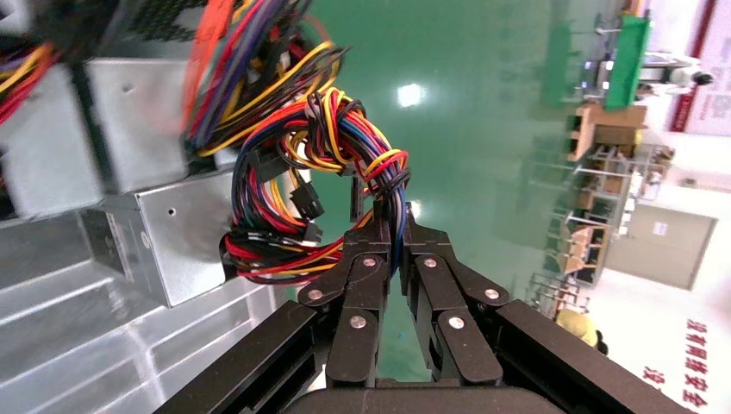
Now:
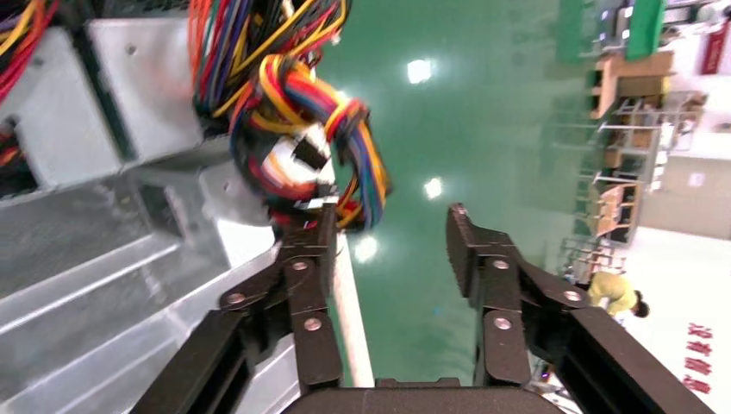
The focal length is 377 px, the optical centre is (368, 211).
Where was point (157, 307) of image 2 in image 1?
[117, 323]
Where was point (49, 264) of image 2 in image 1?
[10, 272]
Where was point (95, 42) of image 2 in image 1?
[93, 79]
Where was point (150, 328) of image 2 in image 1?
[108, 343]
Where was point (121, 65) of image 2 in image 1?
[115, 101]
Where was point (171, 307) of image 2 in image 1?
[131, 324]
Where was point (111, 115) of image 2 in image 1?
[99, 146]
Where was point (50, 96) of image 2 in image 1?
[41, 128]
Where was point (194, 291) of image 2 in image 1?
[159, 307]
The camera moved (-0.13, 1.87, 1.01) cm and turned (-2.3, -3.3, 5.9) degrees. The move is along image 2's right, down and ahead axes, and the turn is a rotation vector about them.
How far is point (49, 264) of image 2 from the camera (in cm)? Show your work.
Same point in image 1: (10, 272)
Lens distortion: small
Without the rotation = (10, 272) rotated by (2.3, 3.3, -5.9) degrees = (58, 287)
Parallax in y = 287 - 264 = 23 px
Pixels from centre = 287 - 211 = 76 px
Depth = (focal length · move down - pixels from centre · move ahead) / parallax = (377 · 1.87 - 76 · 1.01) / 23 = (704.99 - 76.76) / 23 = 628.23 / 23 = 27.3 cm
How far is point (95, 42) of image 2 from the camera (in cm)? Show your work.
Same point in image 1: (93, 79)
Lens distortion: small
Without the rotation = (93, 79) rotated by (2.3, 3.3, -5.9) degrees = (109, 95)
Parallax in y = 95 - 42 = 53 px
Pixels from centre = 95 - 211 = -116 px
Depth = (focal length · move down - pixels from centre · move ahead) / parallax = (377 · 1.87 - (-116) · 1.01) / 53 = (704.99 - (-117.16)) / 53 = 822.15 / 53 = 15.5 cm
